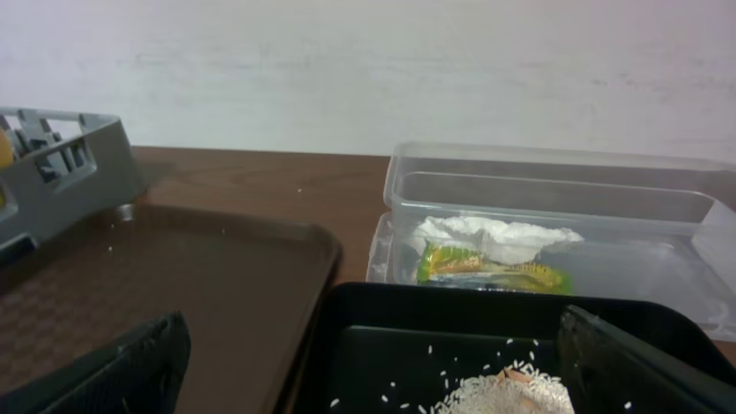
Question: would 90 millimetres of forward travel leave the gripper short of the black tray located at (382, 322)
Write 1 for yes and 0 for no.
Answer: 1

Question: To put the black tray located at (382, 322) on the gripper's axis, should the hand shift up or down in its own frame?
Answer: down

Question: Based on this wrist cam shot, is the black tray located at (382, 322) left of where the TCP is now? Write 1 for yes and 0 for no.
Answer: 0

